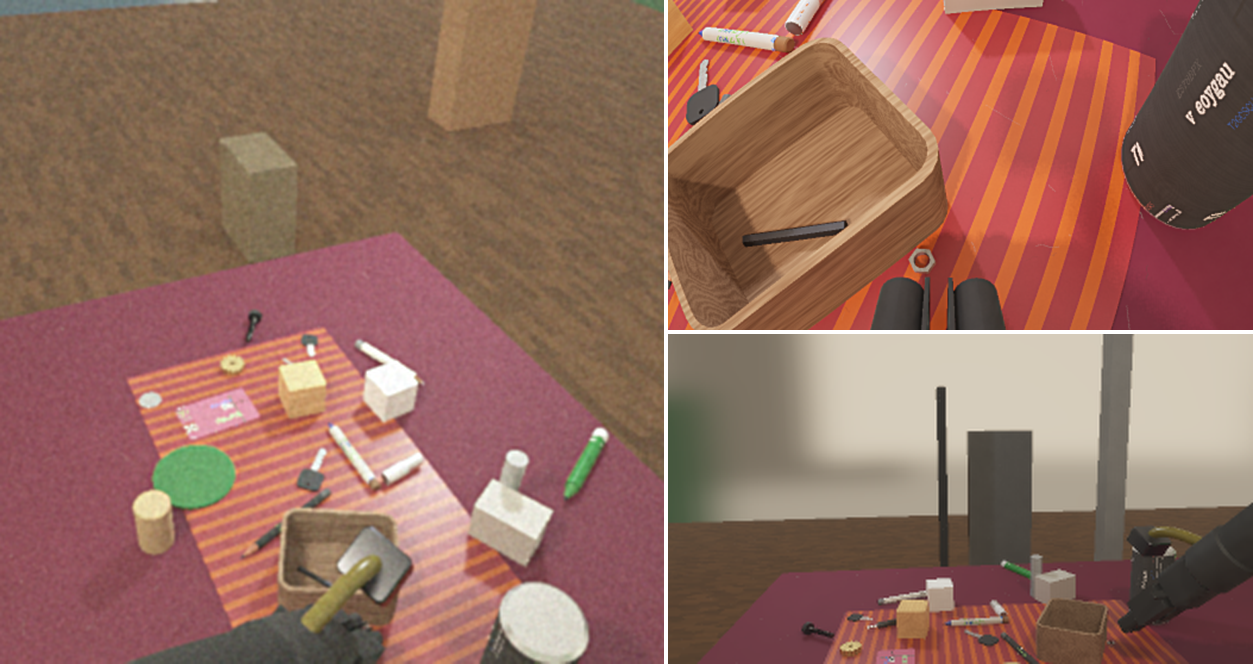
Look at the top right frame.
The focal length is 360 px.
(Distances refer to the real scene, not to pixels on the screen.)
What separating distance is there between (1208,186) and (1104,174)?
0.058m

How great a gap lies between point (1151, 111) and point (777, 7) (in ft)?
0.863

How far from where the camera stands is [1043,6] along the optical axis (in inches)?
8.86

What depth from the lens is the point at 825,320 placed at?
13.9cm

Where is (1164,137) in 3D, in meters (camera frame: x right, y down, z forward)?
(0.078, -0.010, 0.123)

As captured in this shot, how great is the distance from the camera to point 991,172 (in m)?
0.169

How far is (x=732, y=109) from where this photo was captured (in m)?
0.135

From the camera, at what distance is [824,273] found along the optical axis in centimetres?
10.9

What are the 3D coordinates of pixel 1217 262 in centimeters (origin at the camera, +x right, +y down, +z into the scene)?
(12.7, 4.7, 14.4)

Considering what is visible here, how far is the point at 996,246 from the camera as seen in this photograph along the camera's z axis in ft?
0.503

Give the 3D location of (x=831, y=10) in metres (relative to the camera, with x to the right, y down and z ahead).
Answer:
(-0.091, -0.111, 0.232)

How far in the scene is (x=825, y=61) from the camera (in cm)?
15.4

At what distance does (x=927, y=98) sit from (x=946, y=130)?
0.023 m

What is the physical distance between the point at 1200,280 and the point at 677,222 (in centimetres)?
23.8

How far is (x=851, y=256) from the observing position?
115 mm

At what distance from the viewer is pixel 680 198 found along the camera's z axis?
0.441ft
